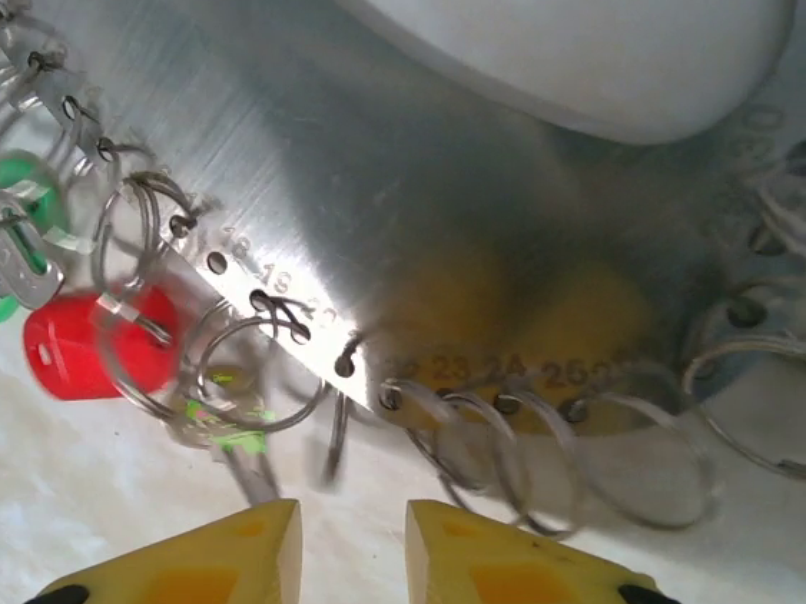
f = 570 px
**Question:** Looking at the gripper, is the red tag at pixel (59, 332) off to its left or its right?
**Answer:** left

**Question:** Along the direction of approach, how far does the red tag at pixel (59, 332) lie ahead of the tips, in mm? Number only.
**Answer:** 36

